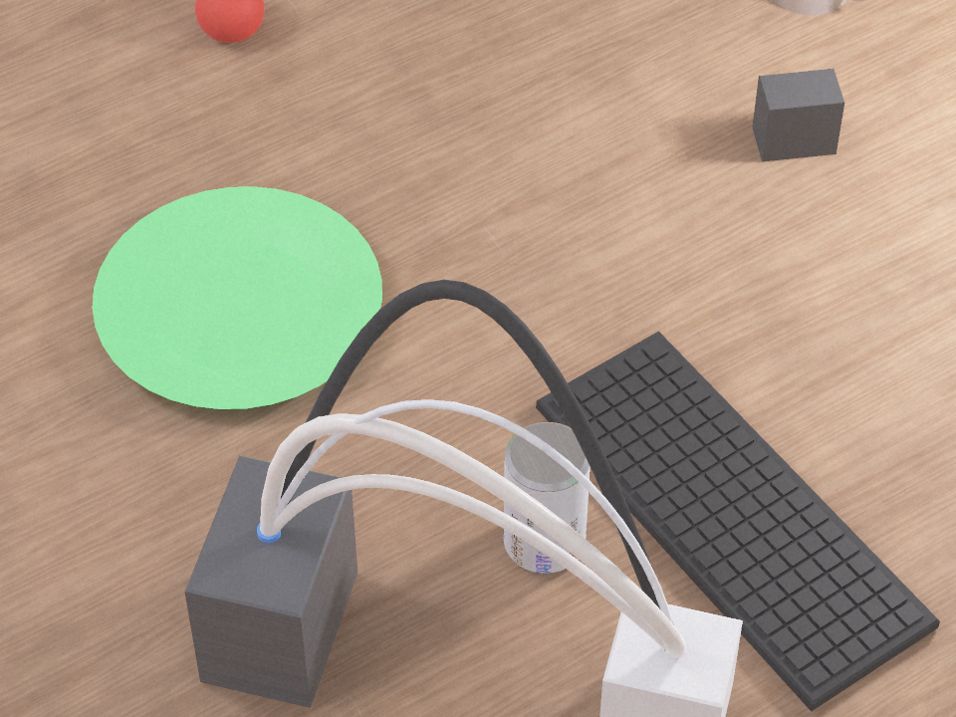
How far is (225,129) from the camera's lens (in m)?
2.269

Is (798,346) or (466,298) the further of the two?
(798,346)

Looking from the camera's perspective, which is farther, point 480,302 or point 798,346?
point 798,346

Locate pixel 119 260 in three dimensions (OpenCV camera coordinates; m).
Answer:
(-0.313, -0.086, 2.149)

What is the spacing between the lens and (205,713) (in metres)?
1.888

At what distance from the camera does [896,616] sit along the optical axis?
192.5 centimetres

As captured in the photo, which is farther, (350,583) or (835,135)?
(835,135)

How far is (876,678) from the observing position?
190.6cm

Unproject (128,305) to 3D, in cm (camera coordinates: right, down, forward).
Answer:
(-30.2, -4.6, 212.5)

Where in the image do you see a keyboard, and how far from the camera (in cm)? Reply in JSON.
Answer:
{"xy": [745, 523], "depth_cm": 197.6}

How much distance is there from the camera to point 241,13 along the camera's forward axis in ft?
7.537

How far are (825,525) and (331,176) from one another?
571 millimetres

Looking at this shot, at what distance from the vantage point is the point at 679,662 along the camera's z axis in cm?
180.2

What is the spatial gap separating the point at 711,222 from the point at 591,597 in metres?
0.414

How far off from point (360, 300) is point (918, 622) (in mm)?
552

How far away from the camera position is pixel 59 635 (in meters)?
1.931

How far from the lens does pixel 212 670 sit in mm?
1883

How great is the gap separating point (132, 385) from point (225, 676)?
31.3cm

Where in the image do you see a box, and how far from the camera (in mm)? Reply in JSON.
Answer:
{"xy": [798, 115], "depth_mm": 2200}
